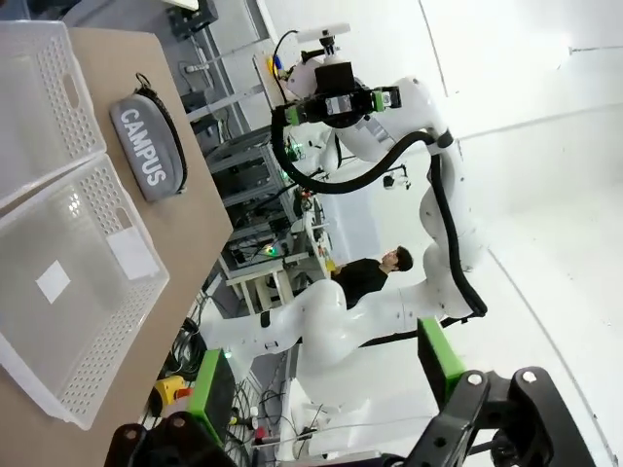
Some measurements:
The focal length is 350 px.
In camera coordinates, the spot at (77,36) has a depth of forty-six centimetres.
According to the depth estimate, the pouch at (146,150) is fifty-nine centimetres from the camera.
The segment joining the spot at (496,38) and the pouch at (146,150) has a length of four hundred three centimetres.
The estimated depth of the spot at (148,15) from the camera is two hundred twenty-eight centimetres.
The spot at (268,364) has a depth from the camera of three hundred fourteen centimetres.
